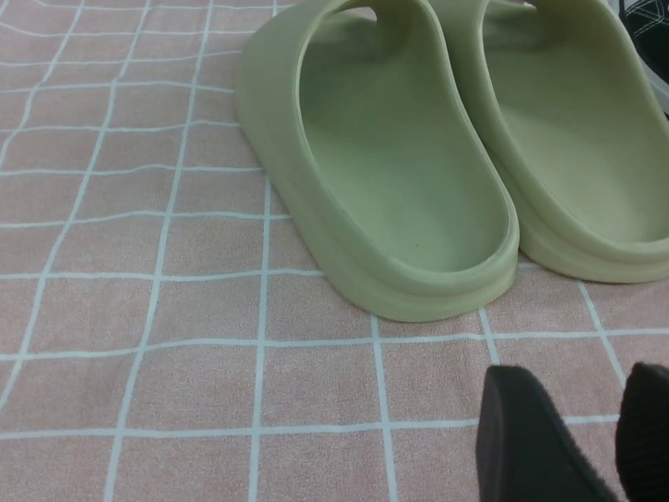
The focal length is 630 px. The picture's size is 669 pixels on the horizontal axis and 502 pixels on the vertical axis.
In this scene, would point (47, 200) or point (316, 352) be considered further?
point (47, 200)

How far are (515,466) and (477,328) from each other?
0.651 ft

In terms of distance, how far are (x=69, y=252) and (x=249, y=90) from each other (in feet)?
0.40

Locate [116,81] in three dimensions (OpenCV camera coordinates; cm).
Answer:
(-14.6, -11.4, 42.6)

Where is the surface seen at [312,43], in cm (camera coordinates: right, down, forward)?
(-1.3, -12.4, 37.9)

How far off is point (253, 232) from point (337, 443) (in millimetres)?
124

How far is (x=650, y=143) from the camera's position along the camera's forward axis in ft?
1.12

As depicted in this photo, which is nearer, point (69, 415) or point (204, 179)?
point (69, 415)

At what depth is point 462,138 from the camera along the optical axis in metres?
0.30

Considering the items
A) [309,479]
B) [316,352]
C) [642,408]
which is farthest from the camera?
[316,352]

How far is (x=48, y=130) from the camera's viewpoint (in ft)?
1.25

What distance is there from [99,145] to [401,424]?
0.25 meters

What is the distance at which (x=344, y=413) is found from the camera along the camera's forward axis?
0.796ft

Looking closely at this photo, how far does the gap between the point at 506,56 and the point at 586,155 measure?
0.270 feet

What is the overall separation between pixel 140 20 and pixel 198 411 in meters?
0.37

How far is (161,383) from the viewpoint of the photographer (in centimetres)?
25.1

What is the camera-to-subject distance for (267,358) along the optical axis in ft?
0.85

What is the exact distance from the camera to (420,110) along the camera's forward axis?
12.66 inches

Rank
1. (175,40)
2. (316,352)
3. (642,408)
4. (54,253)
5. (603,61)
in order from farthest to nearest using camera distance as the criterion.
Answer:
(175,40), (603,61), (54,253), (316,352), (642,408)

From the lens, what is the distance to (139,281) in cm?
29.1

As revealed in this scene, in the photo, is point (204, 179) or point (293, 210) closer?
point (293, 210)

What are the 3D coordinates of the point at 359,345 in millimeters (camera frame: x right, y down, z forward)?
(11, 40, 266)

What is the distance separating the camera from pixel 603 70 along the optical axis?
0.35 m
